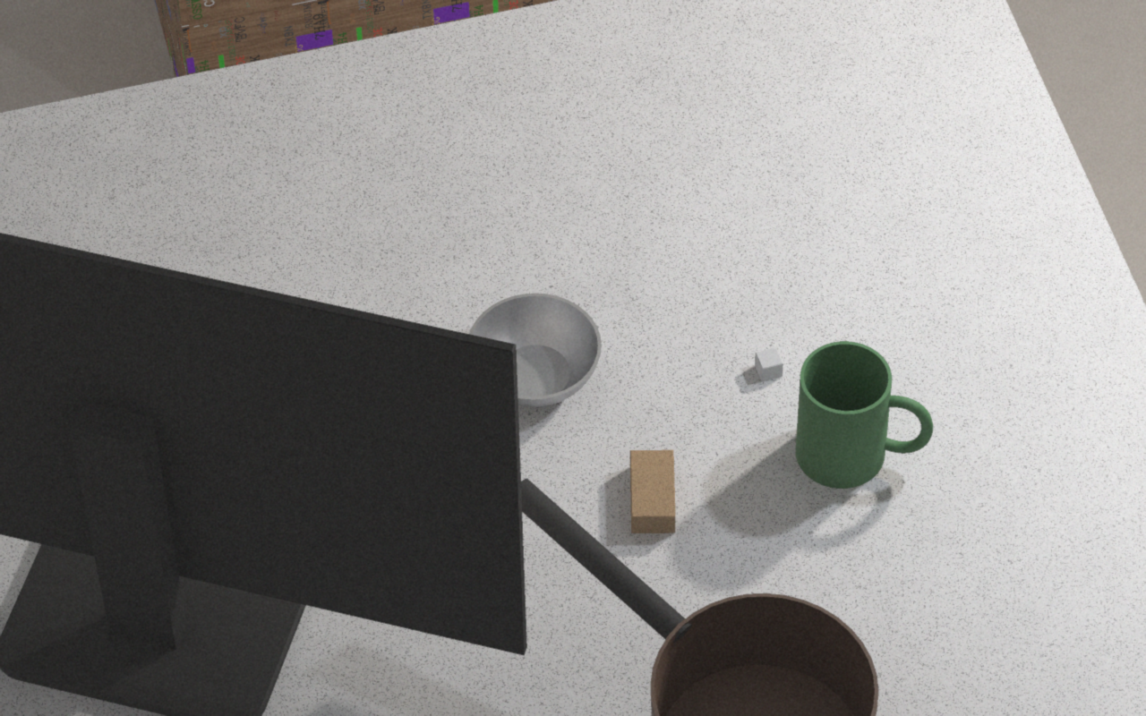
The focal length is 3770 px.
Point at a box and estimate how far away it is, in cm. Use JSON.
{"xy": [653, 491], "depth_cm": 300.5}
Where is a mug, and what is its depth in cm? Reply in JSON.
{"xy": [850, 415], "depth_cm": 295.6}
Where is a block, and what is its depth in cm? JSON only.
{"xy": [768, 364], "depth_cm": 308.8}
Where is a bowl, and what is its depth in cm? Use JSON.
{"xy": [544, 345], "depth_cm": 312.0}
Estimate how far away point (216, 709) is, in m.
2.90
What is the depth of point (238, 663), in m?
2.92
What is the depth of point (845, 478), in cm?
302.2
